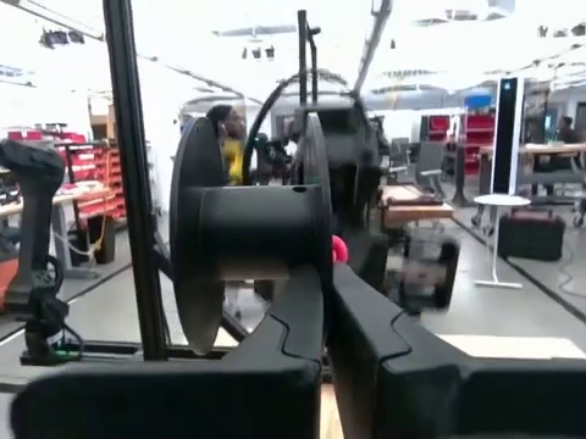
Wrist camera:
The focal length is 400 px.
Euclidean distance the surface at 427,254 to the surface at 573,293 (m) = 3.40
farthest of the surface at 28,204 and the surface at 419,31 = surface at 419,31
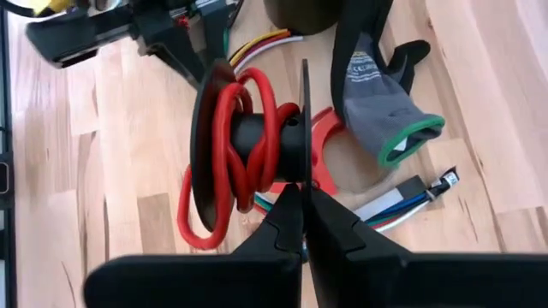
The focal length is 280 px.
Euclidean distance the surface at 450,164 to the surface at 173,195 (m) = 0.32
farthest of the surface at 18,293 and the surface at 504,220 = surface at 18,293
